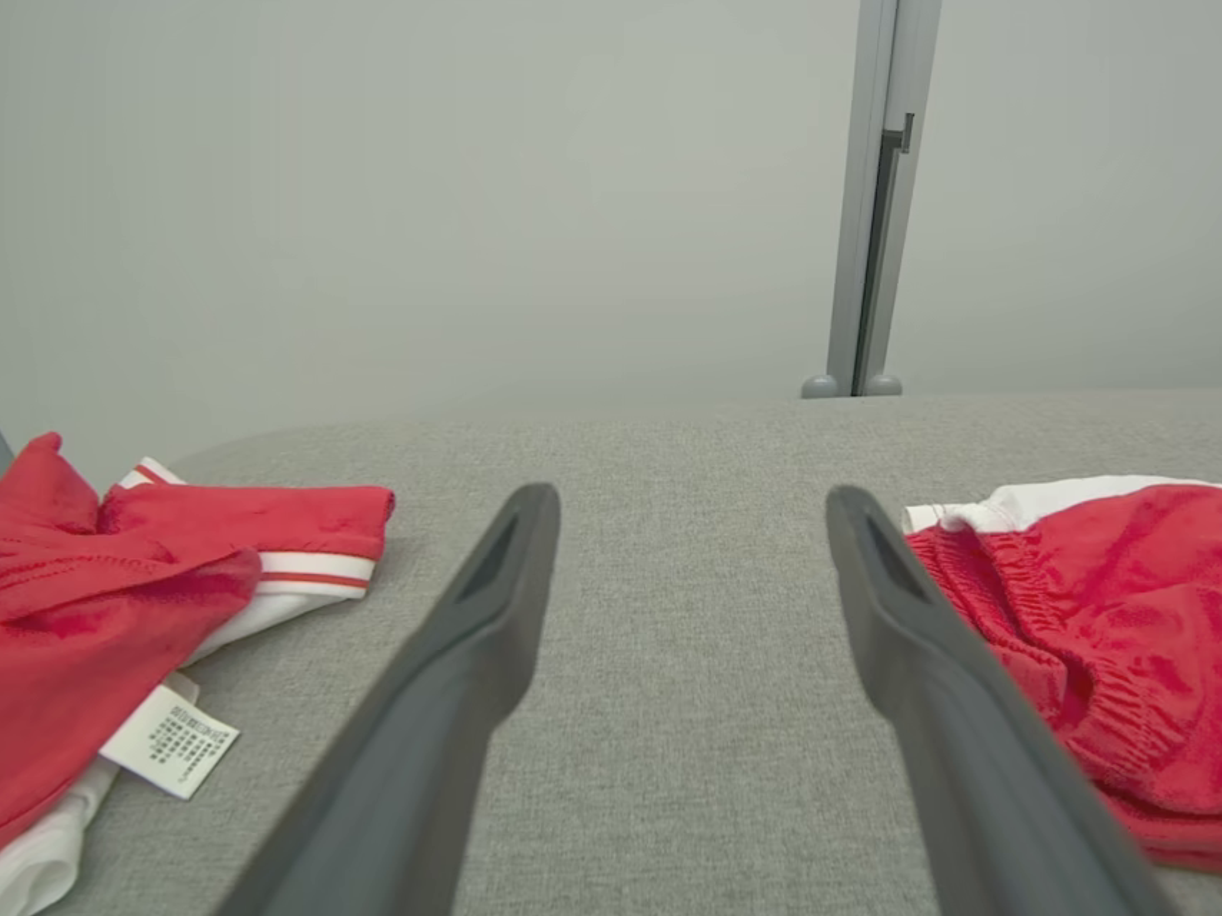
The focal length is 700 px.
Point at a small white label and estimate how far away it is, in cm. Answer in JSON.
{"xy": [172, 740], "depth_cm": 22.4}
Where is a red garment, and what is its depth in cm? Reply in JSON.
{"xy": [50, 597], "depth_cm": 22.2}
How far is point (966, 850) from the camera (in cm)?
6.1
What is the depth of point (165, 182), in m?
0.627
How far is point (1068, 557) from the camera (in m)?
0.248
